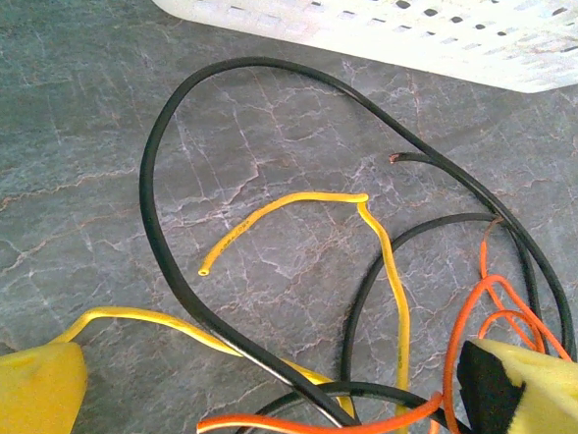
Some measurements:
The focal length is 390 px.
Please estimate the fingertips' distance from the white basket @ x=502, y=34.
5.0 inches
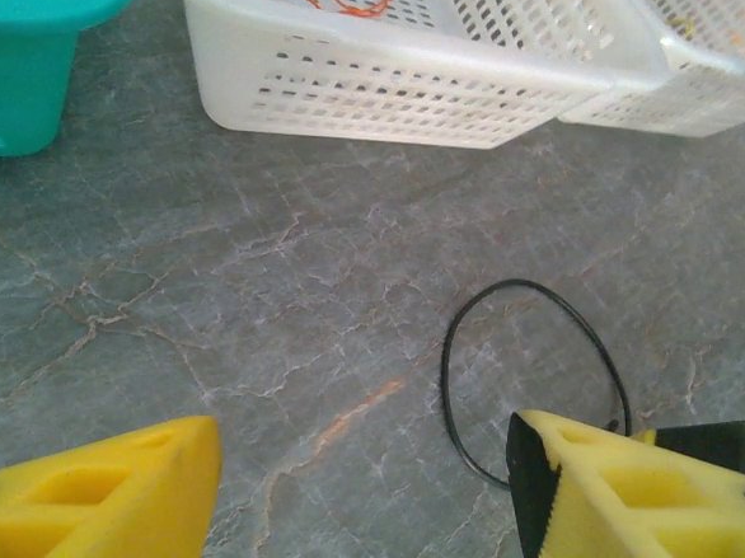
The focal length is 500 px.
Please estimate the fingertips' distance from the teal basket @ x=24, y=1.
5.0 inches
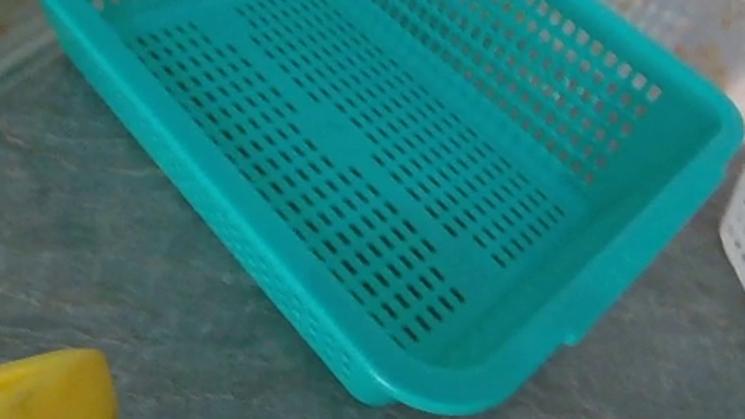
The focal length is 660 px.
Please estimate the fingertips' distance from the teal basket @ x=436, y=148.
12.6 inches
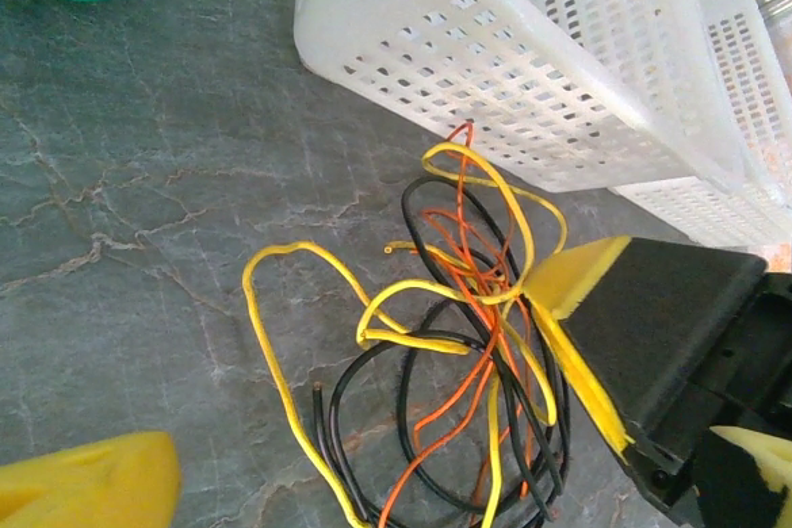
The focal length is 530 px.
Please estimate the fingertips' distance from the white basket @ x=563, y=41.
5.5 inches
